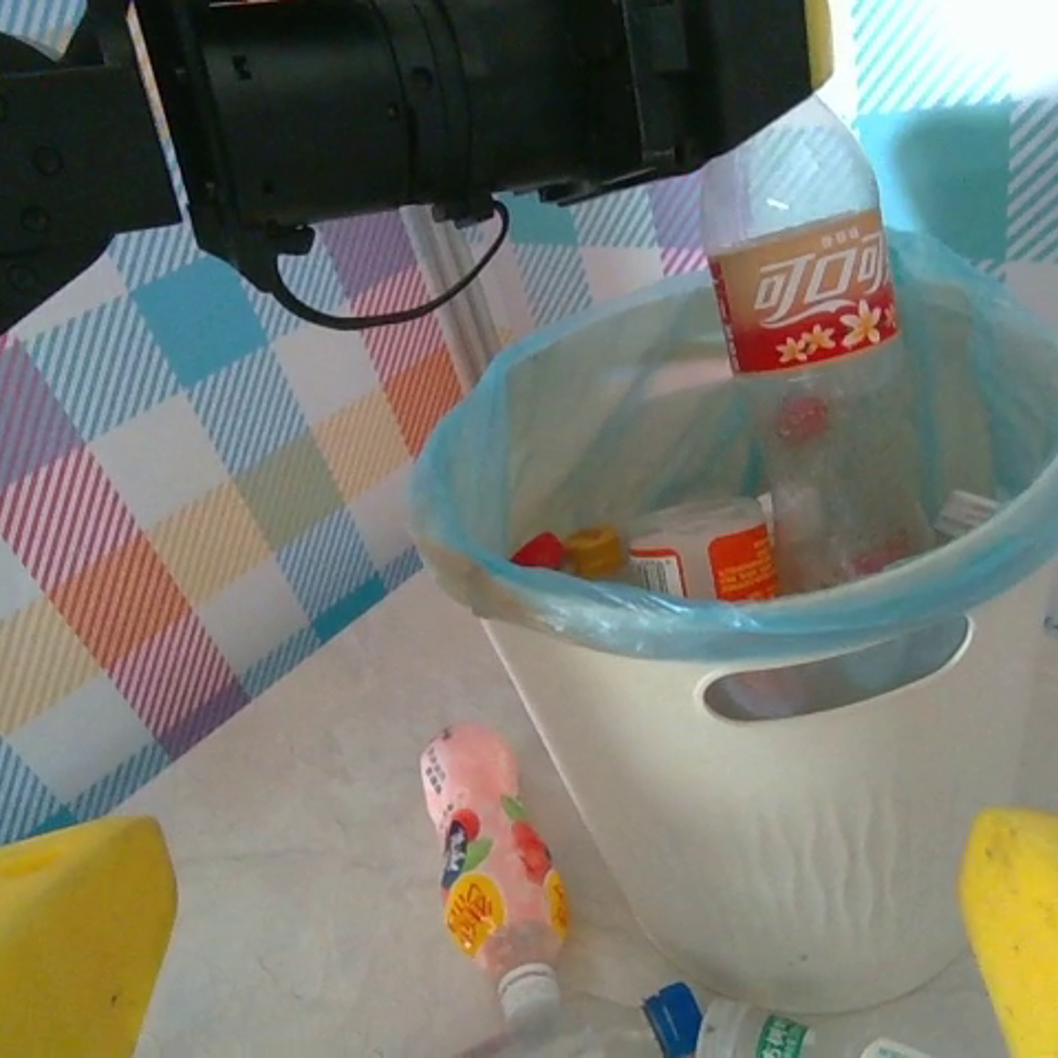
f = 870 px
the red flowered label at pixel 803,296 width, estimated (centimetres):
5.8
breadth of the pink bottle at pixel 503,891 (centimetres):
6.4
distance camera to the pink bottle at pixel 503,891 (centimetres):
47.0
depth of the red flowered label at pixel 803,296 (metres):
0.292
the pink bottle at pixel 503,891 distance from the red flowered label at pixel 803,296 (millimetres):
346
